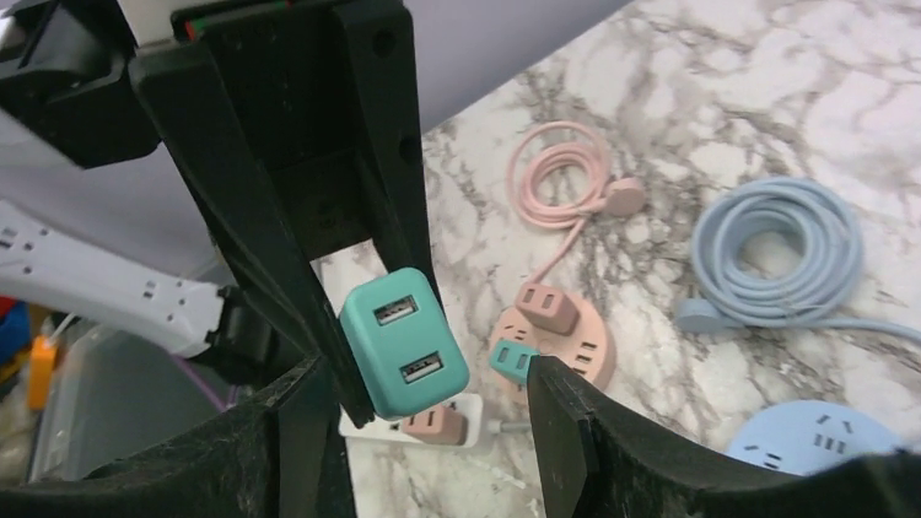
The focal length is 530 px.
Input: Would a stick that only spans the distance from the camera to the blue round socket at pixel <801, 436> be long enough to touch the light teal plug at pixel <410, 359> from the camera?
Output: yes
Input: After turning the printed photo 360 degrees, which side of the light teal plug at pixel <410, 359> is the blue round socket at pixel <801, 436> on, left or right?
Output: right
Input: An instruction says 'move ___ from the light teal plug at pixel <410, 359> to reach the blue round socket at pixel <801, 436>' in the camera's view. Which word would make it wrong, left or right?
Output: left
